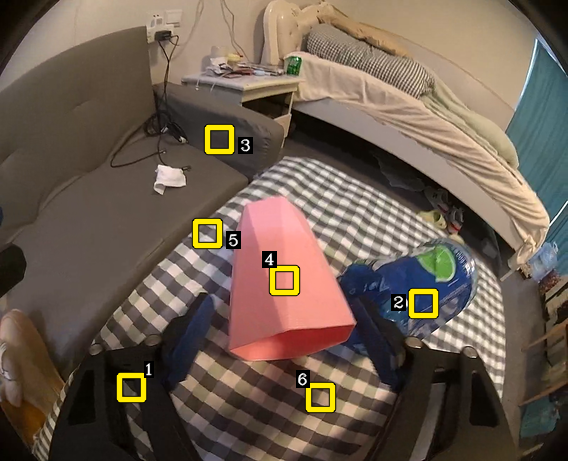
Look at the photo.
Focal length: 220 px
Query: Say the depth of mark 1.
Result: 91 mm
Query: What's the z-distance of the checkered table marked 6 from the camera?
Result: 114 mm
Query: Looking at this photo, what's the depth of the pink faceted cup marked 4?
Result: 96 mm
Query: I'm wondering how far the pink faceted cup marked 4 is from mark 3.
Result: 592 mm
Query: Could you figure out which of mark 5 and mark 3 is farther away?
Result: Mark 3
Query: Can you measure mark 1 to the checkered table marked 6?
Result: 125 mm
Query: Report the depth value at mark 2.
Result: 101 mm
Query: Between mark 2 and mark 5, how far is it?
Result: 168 mm
